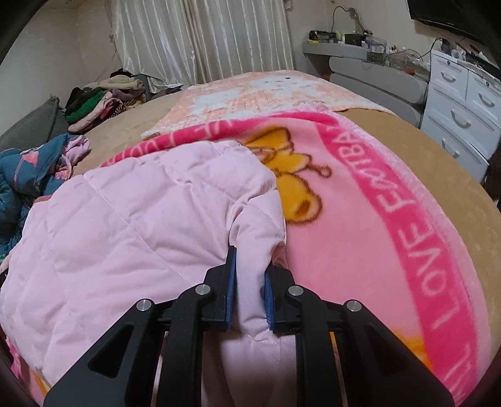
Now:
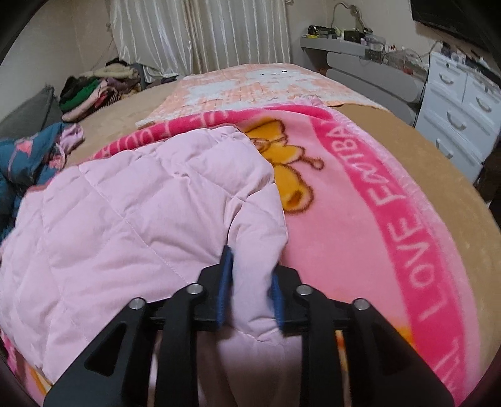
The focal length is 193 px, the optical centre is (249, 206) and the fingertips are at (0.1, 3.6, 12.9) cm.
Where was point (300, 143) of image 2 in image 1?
[306, 150]
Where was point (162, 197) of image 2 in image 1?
[166, 203]
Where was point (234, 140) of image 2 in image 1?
[236, 151]
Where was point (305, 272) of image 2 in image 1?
[309, 281]
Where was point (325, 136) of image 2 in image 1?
[331, 142]
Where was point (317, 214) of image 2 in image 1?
[326, 223]
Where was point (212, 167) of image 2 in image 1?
[214, 173]
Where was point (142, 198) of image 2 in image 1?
[146, 205]
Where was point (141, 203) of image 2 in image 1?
[145, 209]
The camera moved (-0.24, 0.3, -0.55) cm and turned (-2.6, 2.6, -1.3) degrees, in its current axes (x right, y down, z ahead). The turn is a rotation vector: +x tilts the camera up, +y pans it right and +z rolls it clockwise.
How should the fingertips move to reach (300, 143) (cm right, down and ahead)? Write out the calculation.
In image 1: (306, 150)
Lens distortion: small
With the camera's turn undone = (306, 150) rotated by (2.6, -2.6, 1.3) degrees = (299, 142)
Parallax in x = 299 - 300 = -1 px, too small to triangulate
Depth ≈ 29.6 cm
Right of the camera ≈ 8.4 cm
Down from the camera ≈ -10.2 cm
From the fingertips = (right, down, depth) - fingertips = (8.4, -10.2, 29.6) - (0.1, 3.6, 12.9) = (8.3, -13.8, 16.7) cm
If I closed now, would that point be between the fingertips? no
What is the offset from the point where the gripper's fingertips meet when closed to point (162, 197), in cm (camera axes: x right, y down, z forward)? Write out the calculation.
In image 1: (166, 203)
Lens distortion: small
With the camera's turn undone = (166, 203) rotated by (2.6, -2.6, 1.3) degrees = (155, 192)
Parallax in x = 155 - 162 = -7 px, too small to triangulate
Depth ≈ 13.7 cm
Right of the camera ≈ -6.6 cm
Down from the camera ≈ -0.7 cm
From the fingertips = (right, down, depth) - fingertips = (-6.6, -0.7, 13.7) - (0.1, 3.6, 12.9) = (-6.7, -4.3, 0.8) cm
If I closed now, would that point be between the fingertips? no
